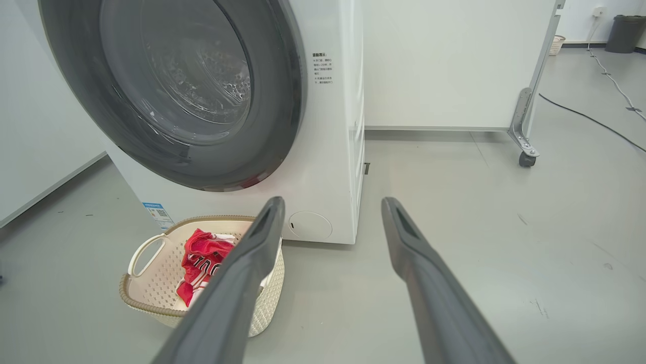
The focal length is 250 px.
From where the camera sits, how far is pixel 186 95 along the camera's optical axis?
506 millimetres

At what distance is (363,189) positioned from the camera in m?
0.844

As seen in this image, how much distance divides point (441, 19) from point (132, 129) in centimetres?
91.8

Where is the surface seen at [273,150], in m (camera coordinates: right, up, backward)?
(-0.084, 0.051, -0.429)

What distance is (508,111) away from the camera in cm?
90.8

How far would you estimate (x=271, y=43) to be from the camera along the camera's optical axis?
33.8cm

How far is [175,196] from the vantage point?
62.2 centimetres

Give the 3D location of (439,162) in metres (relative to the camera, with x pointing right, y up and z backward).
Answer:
(0.444, 0.069, -0.936)

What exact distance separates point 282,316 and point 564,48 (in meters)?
3.272

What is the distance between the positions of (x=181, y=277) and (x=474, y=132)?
4.014 feet

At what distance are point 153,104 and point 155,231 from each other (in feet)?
1.458

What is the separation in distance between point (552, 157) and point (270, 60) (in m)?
1.078

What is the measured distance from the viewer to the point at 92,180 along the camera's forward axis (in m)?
1.069

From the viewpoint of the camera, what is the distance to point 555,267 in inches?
21.39

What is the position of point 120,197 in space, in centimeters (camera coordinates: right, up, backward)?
(-78.2, -6.6, -94.2)

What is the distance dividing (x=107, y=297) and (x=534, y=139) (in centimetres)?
154.8

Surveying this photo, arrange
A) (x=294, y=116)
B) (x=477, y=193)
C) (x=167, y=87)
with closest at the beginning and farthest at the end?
(x=294, y=116), (x=167, y=87), (x=477, y=193)

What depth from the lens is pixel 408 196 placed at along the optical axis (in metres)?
0.793

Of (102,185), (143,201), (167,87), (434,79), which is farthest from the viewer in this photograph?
(102,185)

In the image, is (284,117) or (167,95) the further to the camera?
(167,95)

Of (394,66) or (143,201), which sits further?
(394,66)

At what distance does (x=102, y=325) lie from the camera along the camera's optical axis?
53.4cm
